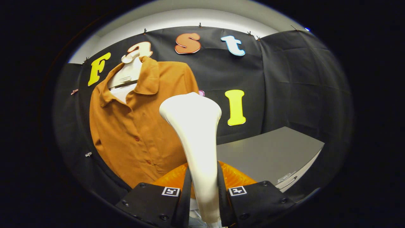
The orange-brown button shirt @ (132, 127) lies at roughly 24.6 centimetres from the camera.
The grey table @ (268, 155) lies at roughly 32.6 centimetres from the camera.
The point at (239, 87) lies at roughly 81.3 centimetres from the camera.
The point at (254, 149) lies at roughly 37.8 centimetres from the camera.
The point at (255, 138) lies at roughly 45.8 centimetres from the camera.
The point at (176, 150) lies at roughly 29.4 centimetres from the camera.
